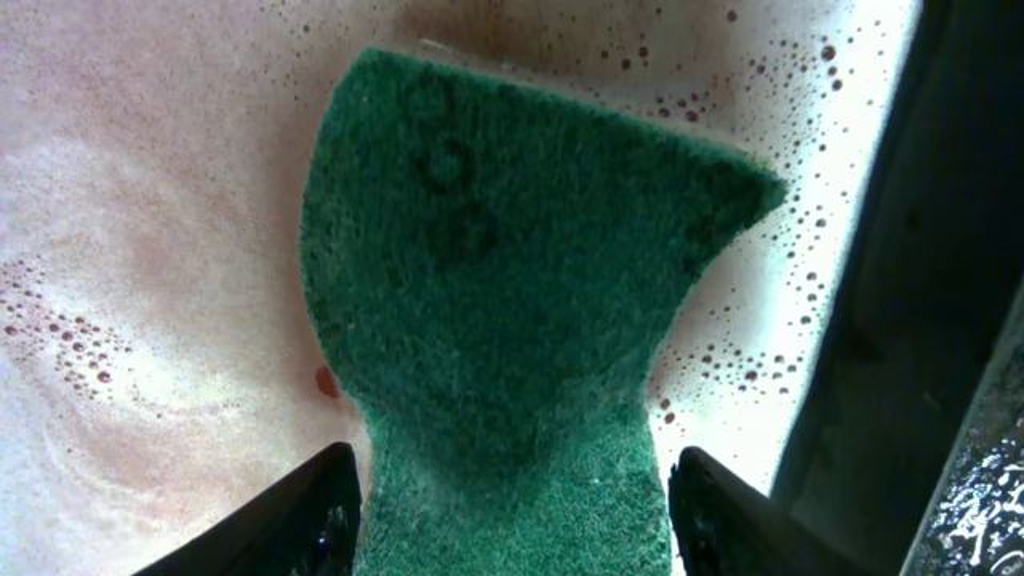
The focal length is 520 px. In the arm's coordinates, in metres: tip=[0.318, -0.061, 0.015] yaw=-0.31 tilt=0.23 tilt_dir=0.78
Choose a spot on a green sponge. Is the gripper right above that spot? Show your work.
Green sponge: pixel (520, 221)
Going straight down, the gripper lands at: (510, 472)
Error right in the image: about 0.001 m
Error up in the image: about 0.046 m
Image right, in the arm's axes = (cos(yaw), sin(yaw)) = (cos(-0.31), sin(-0.31)) = (0.952, -0.305)
Image up, in the arm's axes = (-sin(yaw), cos(yaw)) = (0.305, 0.952)
Move = error right * image right + error up * image up = 0.001 * (0.952, -0.305) + 0.046 * (0.305, 0.952) = (0.015, 0.043) m
Goal = tip + move = (0.318, -0.061) + (0.015, 0.043) = (0.333, -0.018) m
Distance to move = sqrt(0.015^2 + 0.043^2) = 0.046 m
Lined up (within 0.02 m)? 0.046 >= 0.02, so no
